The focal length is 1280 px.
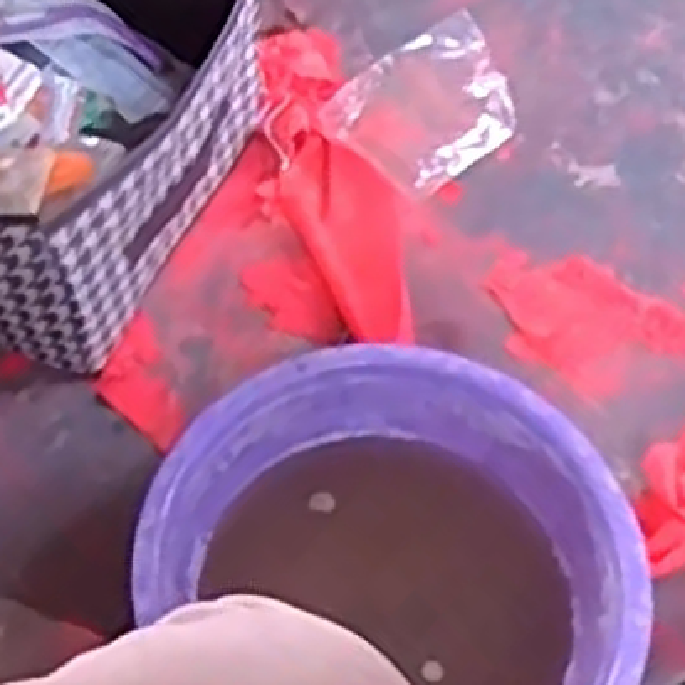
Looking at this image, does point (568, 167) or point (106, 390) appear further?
point (568, 167)

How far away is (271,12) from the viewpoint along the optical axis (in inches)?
44.84

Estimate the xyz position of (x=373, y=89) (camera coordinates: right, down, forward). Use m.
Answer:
(0.026, -0.214, 1.076)

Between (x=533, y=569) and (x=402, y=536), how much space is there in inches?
3.36

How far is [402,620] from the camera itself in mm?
857

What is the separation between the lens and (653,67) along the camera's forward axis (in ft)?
3.761

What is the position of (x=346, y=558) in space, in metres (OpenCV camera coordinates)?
(0.002, 0.139, 0.860)

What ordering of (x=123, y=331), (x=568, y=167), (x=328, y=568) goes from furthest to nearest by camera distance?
(x=568, y=167)
(x=123, y=331)
(x=328, y=568)

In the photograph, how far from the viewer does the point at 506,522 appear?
0.858m

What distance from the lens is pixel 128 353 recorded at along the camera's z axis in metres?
0.957

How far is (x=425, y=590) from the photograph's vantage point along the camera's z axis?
85.8 centimetres

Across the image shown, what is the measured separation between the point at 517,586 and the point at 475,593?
0.027m

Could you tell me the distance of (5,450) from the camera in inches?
36.69

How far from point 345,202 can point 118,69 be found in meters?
0.212

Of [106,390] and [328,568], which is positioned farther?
[106,390]

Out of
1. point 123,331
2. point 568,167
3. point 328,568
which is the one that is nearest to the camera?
point 328,568

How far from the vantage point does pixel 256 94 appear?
1030 mm

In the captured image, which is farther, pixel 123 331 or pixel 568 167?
pixel 568 167

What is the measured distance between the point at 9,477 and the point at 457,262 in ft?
1.238

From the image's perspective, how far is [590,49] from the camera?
1.148 metres

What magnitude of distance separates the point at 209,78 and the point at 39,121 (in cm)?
17.6

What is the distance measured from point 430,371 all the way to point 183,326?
0.215m

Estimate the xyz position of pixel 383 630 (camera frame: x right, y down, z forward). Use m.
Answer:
(0.025, 0.184, 0.856)
